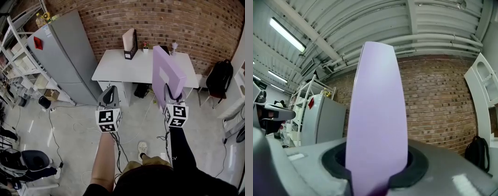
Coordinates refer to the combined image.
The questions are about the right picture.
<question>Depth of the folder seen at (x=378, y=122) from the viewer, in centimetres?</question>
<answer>6.6 cm.</answer>
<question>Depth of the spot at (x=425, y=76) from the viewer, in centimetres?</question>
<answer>108.1 cm.</answer>
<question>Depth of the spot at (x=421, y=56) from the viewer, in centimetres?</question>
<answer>128.1 cm.</answer>
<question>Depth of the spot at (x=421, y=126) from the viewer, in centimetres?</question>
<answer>83.4 cm.</answer>
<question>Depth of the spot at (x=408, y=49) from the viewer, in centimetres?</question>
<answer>122.6 cm.</answer>
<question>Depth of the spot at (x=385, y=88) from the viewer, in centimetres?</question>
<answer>8.2 cm.</answer>
